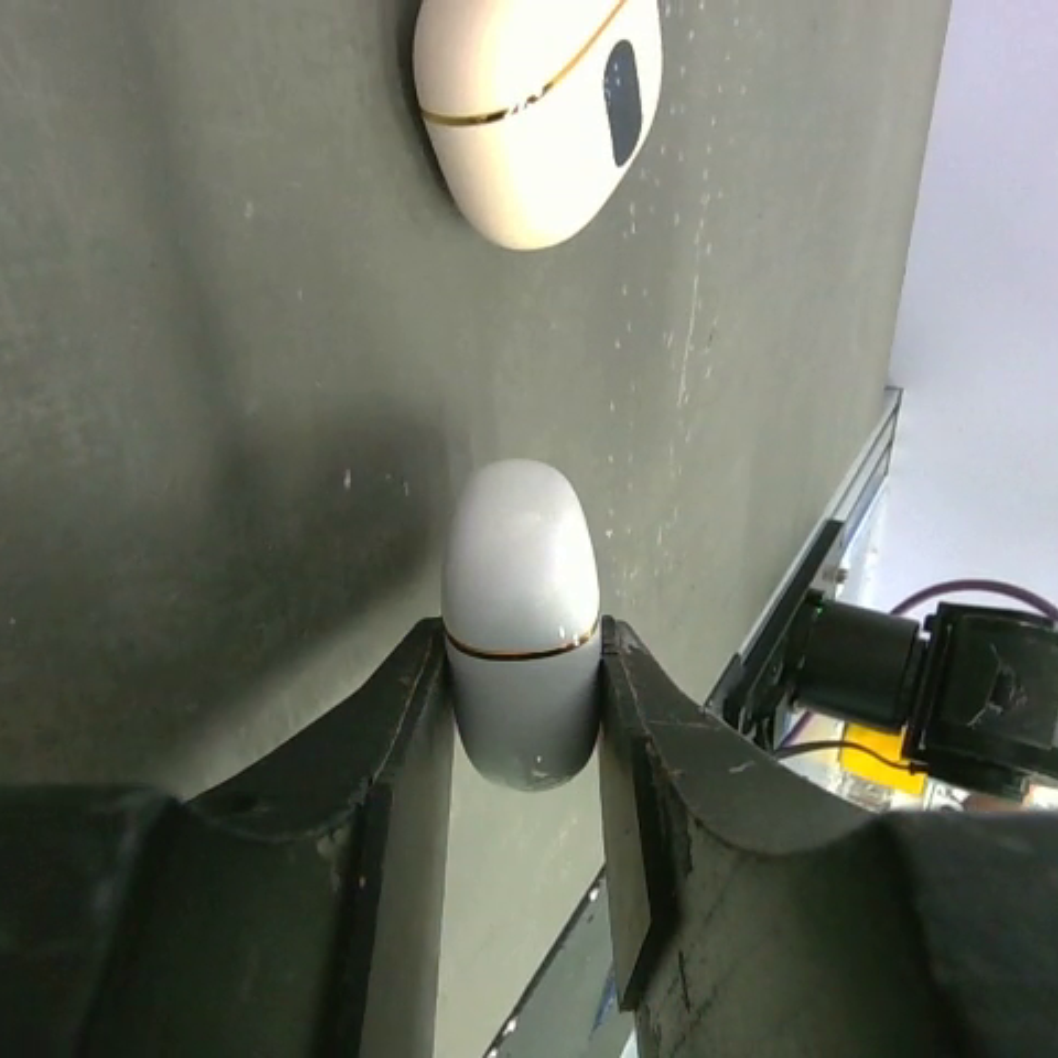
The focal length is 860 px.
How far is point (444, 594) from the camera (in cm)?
12.8
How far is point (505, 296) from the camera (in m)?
0.16
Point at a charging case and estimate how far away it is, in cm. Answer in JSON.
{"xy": [536, 89], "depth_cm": 11.8}
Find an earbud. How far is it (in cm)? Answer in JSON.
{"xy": [521, 596], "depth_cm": 12.0}
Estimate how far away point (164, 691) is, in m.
0.11
